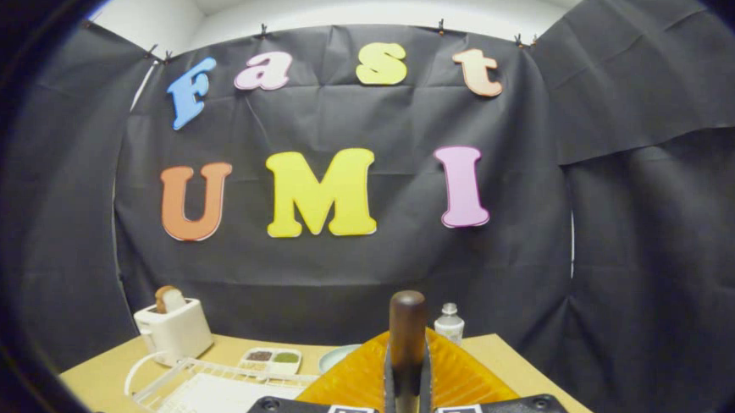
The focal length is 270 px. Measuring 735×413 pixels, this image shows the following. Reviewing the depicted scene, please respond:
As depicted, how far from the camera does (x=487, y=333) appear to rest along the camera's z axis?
77.6 centimetres

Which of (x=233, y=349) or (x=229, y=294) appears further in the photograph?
(x=229, y=294)

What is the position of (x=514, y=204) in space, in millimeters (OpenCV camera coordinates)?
(498, -15, 839)

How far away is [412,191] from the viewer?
851 mm

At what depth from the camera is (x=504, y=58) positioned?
0.91 meters

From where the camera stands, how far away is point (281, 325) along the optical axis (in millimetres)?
781

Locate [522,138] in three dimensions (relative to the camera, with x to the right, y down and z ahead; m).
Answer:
(0.556, -0.302, 0.863)

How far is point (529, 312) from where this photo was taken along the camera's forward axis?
0.77 m

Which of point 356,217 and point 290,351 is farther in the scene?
point 356,217

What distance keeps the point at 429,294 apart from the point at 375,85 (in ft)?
2.75

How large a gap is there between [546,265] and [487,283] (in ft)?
0.79

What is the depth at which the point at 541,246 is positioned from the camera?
0.80 meters

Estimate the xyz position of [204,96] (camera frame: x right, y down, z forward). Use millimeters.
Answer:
(-669, -505, 852)

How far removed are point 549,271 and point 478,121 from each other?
67.2 centimetres

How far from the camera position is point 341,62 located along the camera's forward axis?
35.10 inches

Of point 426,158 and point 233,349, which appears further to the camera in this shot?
point 426,158

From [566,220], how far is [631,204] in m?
0.30

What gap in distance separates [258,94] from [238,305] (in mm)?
843

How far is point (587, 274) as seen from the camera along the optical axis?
2.232 feet

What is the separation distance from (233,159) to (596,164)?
1.22 metres

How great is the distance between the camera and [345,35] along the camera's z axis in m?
0.91
